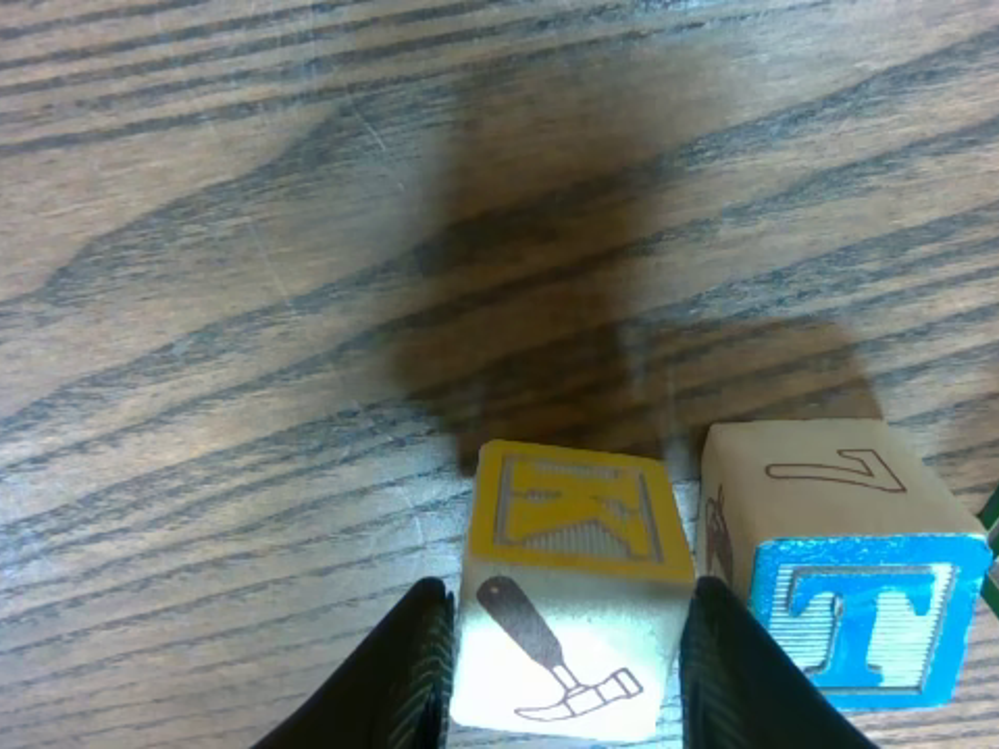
### Suppose a bug flipped the camera feed horizontally. Would the blue-print block located at column 862, row 602 then show up to the right or left of the yellow-print block located at column 577, row 506?
left

### If a person looks straight into the lens, is the blue-print block located at column 862, row 602 on their right side relative to the yellow-print block located at column 577, row 506?
no

